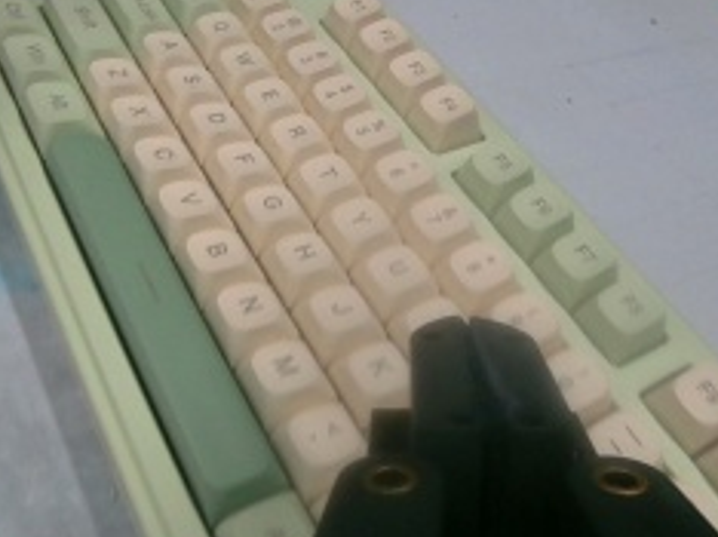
Is the space bar less than 3cm in width?
(A) Yes
(B) No
A
Relative to where the keyboard at (280, 200) is in the frame, is the space bar up or down?
(A) down
(B) up
A
